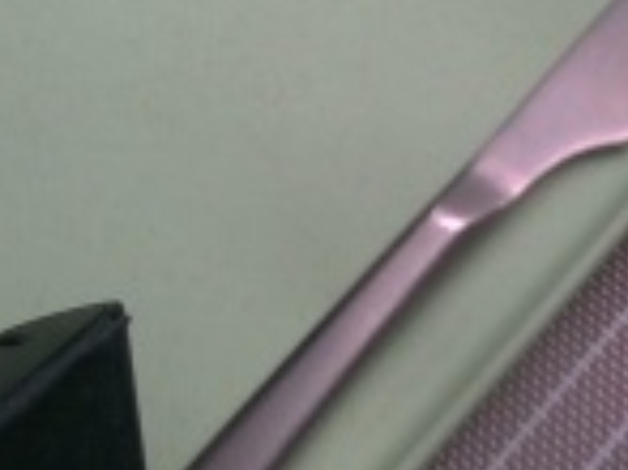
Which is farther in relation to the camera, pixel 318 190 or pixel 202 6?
pixel 202 6

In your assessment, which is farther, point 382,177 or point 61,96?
point 61,96

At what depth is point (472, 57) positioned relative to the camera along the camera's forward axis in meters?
0.18

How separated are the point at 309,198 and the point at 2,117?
0.227ft

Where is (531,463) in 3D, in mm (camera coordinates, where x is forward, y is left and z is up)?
(152, -37, -39)

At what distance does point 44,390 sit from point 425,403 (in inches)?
3.75

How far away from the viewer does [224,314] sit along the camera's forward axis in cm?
18.0

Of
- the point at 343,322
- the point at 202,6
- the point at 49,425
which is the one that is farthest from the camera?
the point at 202,6

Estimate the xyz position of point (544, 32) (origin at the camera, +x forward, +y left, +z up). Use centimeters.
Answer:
(18.3, -4.6, 4.1)

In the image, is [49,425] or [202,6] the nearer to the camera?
[49,425]

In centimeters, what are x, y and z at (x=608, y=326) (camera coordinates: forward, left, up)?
(15.7, -5.2, -1.6)

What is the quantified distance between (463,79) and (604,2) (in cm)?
3.3

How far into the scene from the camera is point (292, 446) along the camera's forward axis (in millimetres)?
167

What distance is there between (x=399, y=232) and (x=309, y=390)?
1.33 inches

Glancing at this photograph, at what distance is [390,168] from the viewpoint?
0.18 meters

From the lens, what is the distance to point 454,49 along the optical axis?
0.613ft

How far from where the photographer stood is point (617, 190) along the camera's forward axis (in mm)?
167

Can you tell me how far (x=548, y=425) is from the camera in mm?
154

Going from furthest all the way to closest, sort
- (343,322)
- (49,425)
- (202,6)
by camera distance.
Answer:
(202,6) → (343,322) → (49,425)

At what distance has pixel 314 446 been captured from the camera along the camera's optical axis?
0.17 meters

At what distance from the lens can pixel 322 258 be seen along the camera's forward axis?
0.18m

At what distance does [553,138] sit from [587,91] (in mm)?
12

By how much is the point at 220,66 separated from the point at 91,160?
0.03 m
